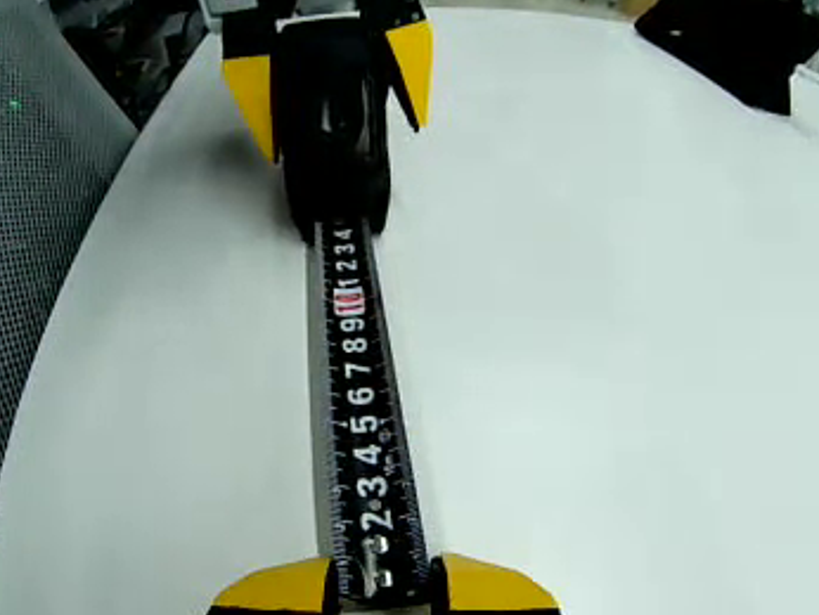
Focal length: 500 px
> Can I get the width of the tape measure at (377, 549)? Reply in plain English.
2.4 cm wide.
